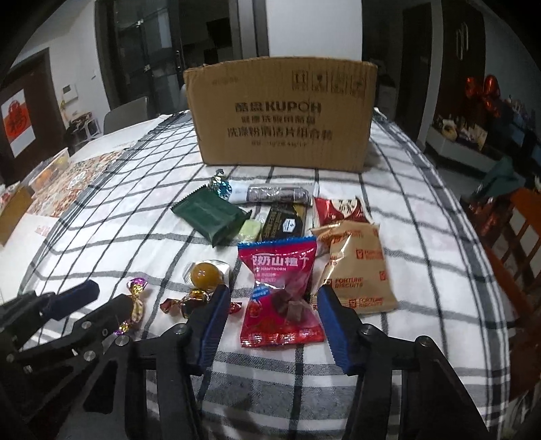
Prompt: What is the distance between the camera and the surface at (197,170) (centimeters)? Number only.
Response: 29.8

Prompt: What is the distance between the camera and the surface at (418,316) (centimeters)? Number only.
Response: 13.1

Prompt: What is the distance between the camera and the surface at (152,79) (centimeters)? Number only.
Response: 120.0

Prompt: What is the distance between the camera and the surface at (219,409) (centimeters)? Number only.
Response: 9.8

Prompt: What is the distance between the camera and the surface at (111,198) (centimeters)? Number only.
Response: 27.8

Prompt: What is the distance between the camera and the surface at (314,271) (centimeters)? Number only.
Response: 17.0

